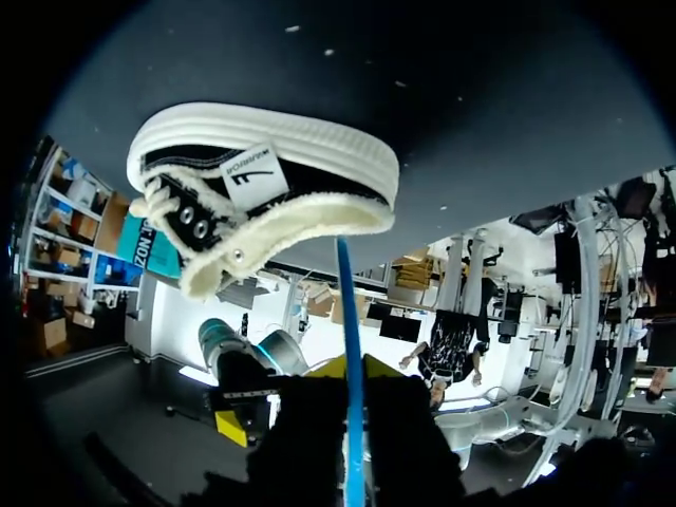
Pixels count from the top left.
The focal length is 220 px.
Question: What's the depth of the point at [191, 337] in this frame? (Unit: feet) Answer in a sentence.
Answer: Its depth is about 9.4 feet.

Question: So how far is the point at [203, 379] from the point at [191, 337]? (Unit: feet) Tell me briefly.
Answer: 2.5 feet or so.

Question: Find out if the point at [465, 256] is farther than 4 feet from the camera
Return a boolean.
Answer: true

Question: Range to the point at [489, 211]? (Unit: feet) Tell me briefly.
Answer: Estimated at 0.6 feet.

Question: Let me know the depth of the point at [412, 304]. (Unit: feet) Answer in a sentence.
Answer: The depth is 9.9 feet.

